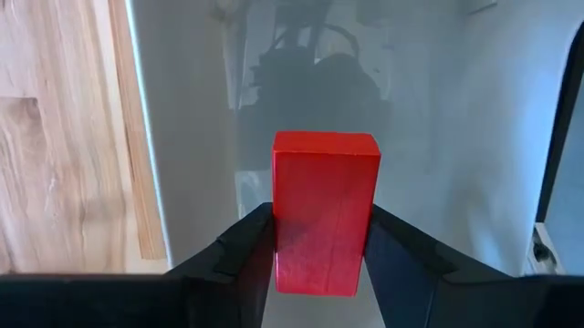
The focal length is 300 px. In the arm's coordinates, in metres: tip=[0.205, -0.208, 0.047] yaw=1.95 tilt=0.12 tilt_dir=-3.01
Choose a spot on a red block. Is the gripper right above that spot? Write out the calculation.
Red block: at (327, 205)
Where the gripper would land: (321, 218)
Offset right in the picture ≈ -0.001 m
Offset up in the picture ≈ 0.011 m
Picture right, in the arm's axes = (cos(yaw), sin(yaw)) = (cos(1.95), sin(1.95)) = (-0.370, 0.929)
Picture up, in the arm's axes = (-sin(yaw), cos(yaw)) = (-0.929, -0.370)
Move = offset right * picture right + offset up * picture up = -0.001 * (-0.370, 0.929) + 0.011 * (-0.929, -0.370) = (-0.010, -0.005) m
Goal = tip + move = (0.205, -0.208) + (-0.010, -0.005) = (0.195, -0.213) m
Distance to move = sqrt((-0.010)^2 + (-0.005)^2) = 0.011 m
Lined up (within 0.02 m)? 0.011 < 0.02, so yes
